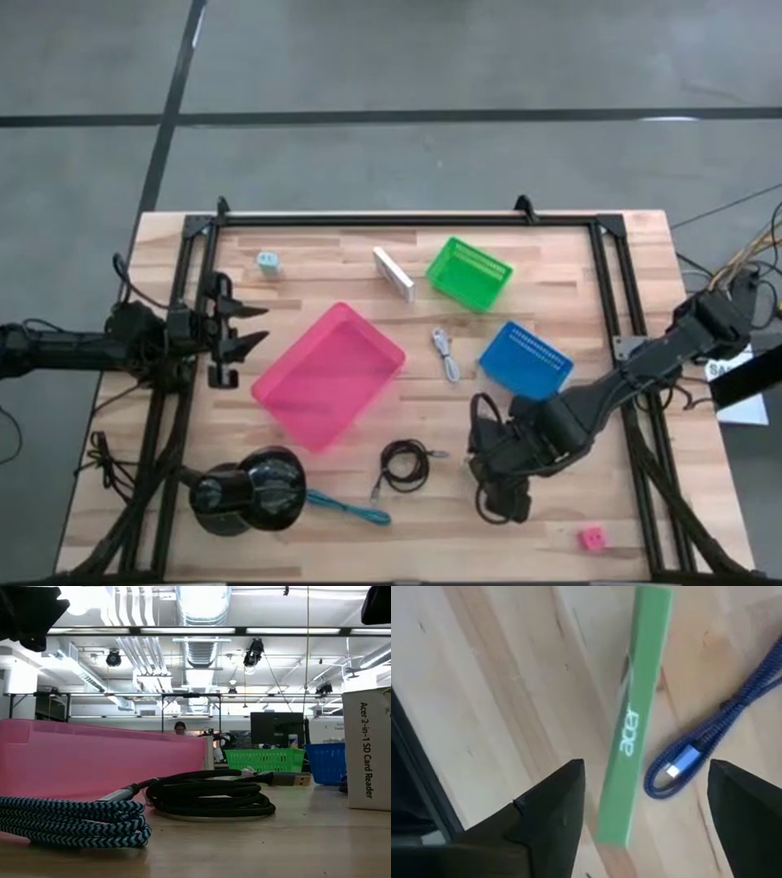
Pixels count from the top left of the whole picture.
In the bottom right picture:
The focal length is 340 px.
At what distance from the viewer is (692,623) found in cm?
20.0

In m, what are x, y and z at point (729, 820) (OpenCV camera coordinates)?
(0.038, 0.024, 0.089)

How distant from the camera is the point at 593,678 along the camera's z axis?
22.2cm

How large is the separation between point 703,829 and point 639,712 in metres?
0.138

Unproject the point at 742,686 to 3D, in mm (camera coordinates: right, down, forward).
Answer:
(97, -28, 202)

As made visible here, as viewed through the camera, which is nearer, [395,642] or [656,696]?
[656,696]

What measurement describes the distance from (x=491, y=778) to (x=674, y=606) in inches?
6.88

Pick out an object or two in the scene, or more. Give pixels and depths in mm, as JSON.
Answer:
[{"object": "green box", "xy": [635, 716], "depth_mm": 138}]

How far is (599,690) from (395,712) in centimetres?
15.1

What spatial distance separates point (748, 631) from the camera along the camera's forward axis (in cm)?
19.4

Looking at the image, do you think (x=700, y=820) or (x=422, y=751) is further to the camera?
(x=422, y=751)

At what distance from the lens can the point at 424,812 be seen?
0.279 m

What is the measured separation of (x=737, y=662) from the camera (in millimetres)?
200

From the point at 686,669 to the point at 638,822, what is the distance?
0.370 feet

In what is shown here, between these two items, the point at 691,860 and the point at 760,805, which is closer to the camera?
the point at 760,805

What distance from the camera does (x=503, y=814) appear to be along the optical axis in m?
0.073

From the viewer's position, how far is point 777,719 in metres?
0.204

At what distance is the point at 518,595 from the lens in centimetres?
21.7
